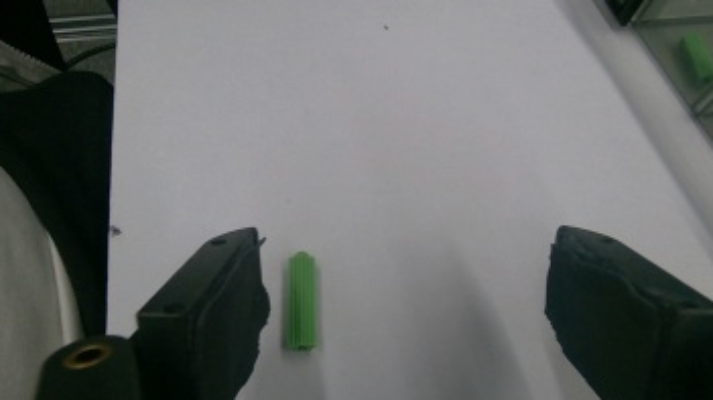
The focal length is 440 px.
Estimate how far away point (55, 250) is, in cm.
16.2
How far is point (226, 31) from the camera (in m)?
0.162
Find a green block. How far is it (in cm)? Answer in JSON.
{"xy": [301, 262], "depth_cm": 12.0}
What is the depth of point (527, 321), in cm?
11.9
